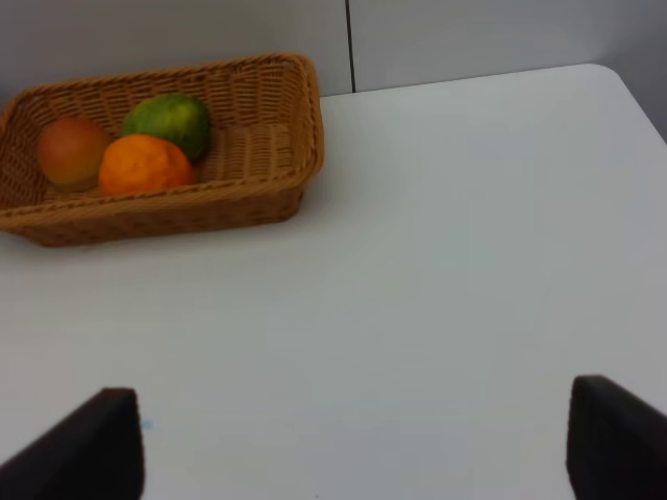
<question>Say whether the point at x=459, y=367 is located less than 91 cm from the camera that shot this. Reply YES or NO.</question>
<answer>YES</answer>
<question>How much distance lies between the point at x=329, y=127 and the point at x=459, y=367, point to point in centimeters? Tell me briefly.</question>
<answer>Approximately 30.6 cm.</answer>
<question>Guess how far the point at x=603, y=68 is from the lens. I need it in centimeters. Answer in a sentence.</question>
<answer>I'd say 65.9 cm.</answer>
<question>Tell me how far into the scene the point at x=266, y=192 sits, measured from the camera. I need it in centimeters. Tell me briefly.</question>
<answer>48.5 cm from the camera.</answer>
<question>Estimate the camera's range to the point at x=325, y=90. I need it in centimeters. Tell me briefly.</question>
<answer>65.5 cm or so.</answer>
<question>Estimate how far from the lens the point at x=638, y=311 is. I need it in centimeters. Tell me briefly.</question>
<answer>Somewhere near 44.9 cm.</answer>
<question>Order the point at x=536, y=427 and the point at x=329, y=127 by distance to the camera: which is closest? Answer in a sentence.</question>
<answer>The point at x=536, y=427 is nearer the lens.</answer>
